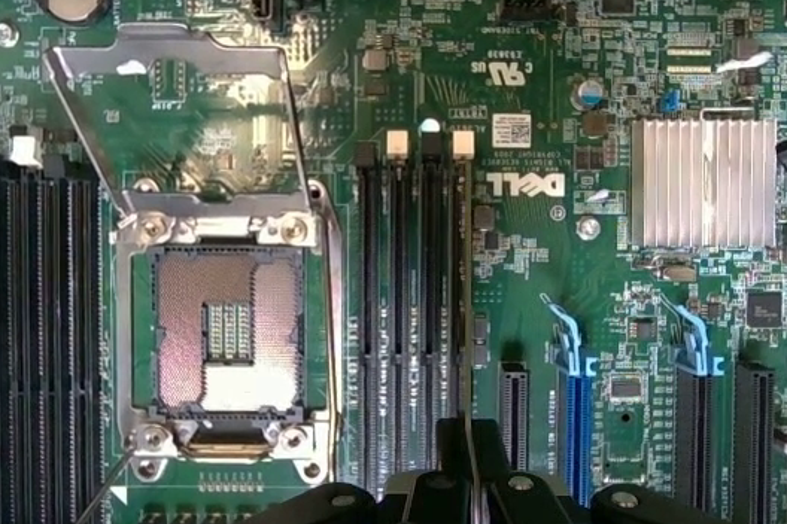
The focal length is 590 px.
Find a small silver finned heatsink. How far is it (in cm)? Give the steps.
Pixel: (702, 183)
Opposite edges: (632, 183), (774, 183)
Span in pixels = 774 - 632 = 142 px
True span ≈ 4.5 cm
Depth = focal length × true span / span in pixels = 590 × 4.5 / 142 = 18.7 cm
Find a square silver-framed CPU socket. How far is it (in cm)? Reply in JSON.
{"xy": [228, 331], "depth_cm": 19.9}
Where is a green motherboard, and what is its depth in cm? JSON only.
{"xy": [544, 0], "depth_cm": 19.4}
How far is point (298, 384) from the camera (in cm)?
20.0
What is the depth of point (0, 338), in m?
0.197
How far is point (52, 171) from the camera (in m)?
0.180
